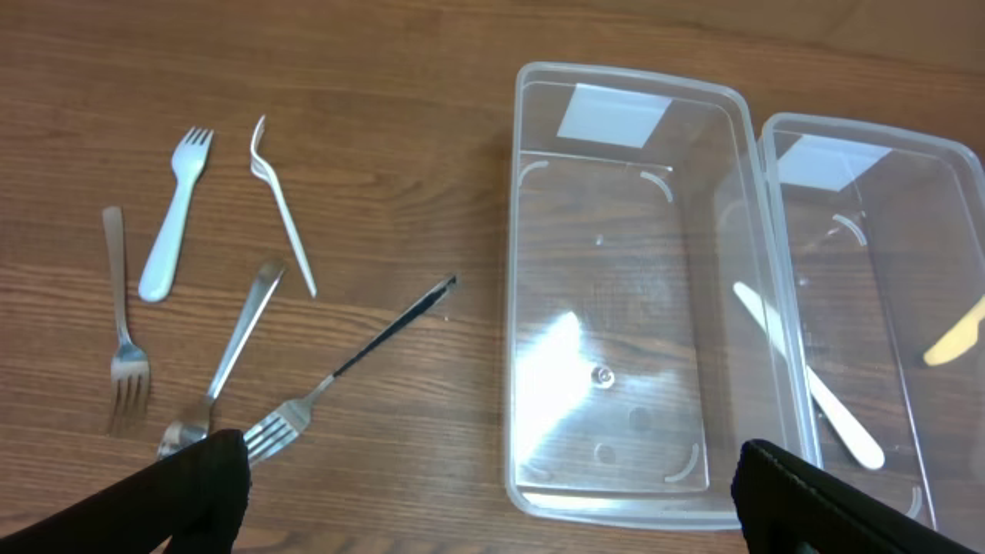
Looking from the camera, should the label 'the white plastic fork at (174, 214) is on the left of the black-handled fork at (404, 320)' be rejected?
Answer:
no
For a loop over y counting down from height-1 in top-left-origin pixel coordinates, which is reached first, the black-handled fork at (404, 320) or the white plastic fork at (174, 214)?
Answer:
the black-handled fork
If a marble started at the white plastic fork at (174, 214) and rolled straight toward the right edge of the photo, would it cross the photo's centre line?
Answer:
yes
Which vertical line of a 3x3 composition grid lies closer to the metal fork at (130, 362): right or left?
Answer:
left
Would a small pan to the right move the metal fork at (130, 362) closer to the edge of the picture?
Answer:
yes
